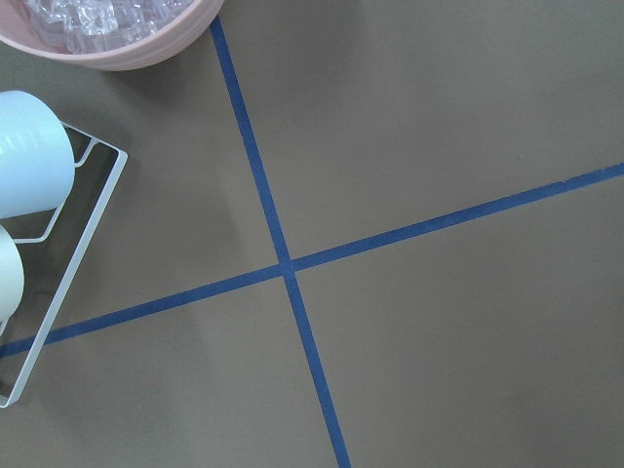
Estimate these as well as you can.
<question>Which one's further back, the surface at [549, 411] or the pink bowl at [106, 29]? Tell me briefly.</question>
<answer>Probably the surface at [549, 411].</answer>
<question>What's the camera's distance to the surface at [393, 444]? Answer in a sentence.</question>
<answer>It's roughly 37 centimetres from the lens.</answer>
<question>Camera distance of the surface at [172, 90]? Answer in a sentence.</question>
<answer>It's roughly 37 centimetres from the lens.</answer>
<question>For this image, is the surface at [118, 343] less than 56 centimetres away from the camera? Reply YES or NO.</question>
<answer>YES</answer>
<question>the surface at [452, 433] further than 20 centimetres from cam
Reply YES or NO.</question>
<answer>YES</answer>
